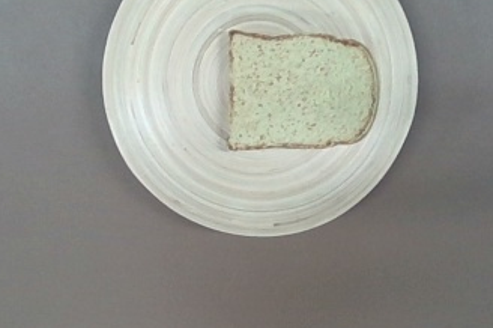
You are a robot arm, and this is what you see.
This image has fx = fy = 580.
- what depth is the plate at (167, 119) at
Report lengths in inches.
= 23.3
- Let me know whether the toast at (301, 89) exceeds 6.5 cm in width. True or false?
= true
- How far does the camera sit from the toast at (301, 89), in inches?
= 22.6
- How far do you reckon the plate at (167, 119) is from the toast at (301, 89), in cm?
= 13.8
